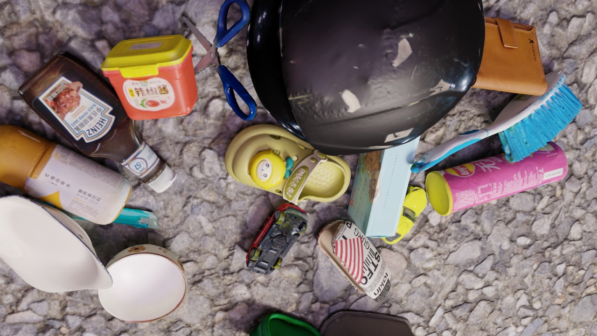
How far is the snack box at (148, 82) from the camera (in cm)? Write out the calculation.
Edge pixels: (102, 73), (195, 74)
True size parallel to the image plane ≈ 10.6 cm
Apparent size = √((195 − 102)² + (74 − 73)²) = 93 px
Focal length ≈ 430 px
Depth = focal length × true size ÷ apparent size = 430 × 10.6 ÷ 93 = 49.0 cm
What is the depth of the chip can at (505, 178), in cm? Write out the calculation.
Edge pixels: (427, 196), (567, 160)
True size parallel to the image plane ≈ 22.9 cm
Apparent size = √((567 − 427)² + (196 − 160)²) = 145 px
Depth = focal length × true size ÷ apparent size = 430 × 22.9 ÷ 145 = 67.9 cm
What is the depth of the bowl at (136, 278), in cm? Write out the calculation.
Edge pixels: (98, 290), (186, 289)
True size parallel to the image plane ≈ 12.3 cm
Apparent size = √((186 − 98)² + (290 − 289)²) = 88 px
Depth = focal length × true size ÷ apparent size = 430 × 12.3 ÷ 88 = 60.1 cm
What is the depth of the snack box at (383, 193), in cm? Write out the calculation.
Edge pixels: (418, 137), (366, 235)
True size parallel to the image plane ≈ 16.2 cm
Apparent size = √((418 − 366)² + (235 − 137)²) = 111 px
Depth = focal length × true size ÷ apparent size = 430 × 16.2 ÷ 111 = 62.8 cm
